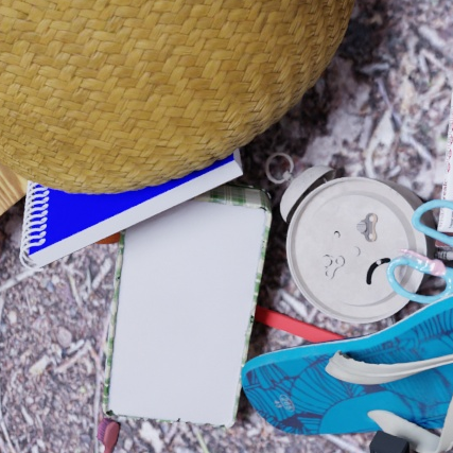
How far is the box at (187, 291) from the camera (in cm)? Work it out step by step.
Opposite edges: (221, 185), (180, 422)
True size ~ 19.0 cm
Size in pixels = sqrt((221 - 180)**2 + (422 - 185)**2) = 241 px
Focal length ~ 970 px
Distance from the camera = focal length * true size / size in pixels = 970 * 19.0 / 241 = 76.5 cm
